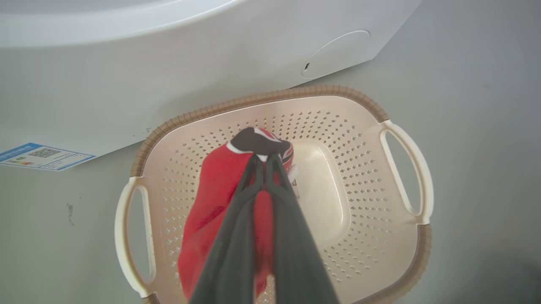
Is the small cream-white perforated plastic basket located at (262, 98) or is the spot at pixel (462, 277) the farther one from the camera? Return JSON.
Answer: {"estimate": "spot at pixel (462, 277)"}
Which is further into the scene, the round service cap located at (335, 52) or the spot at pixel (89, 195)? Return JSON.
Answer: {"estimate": "spot at pixel (89, 195)"}
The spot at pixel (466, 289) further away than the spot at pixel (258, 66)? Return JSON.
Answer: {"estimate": true}
